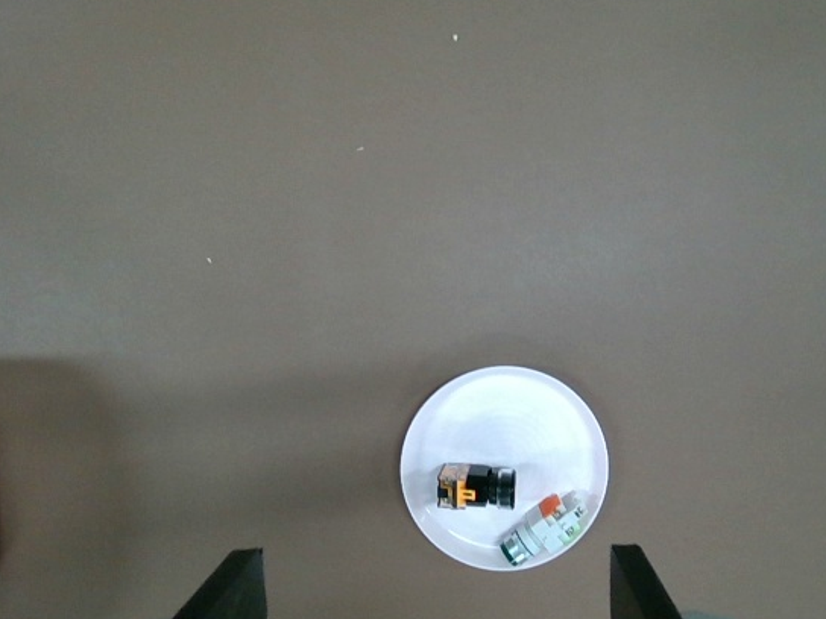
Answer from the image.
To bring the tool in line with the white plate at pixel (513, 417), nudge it right.
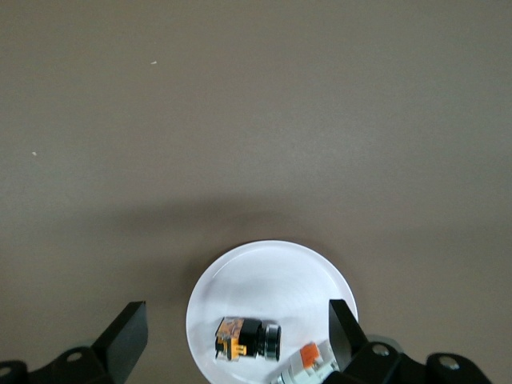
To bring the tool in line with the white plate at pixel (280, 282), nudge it right.
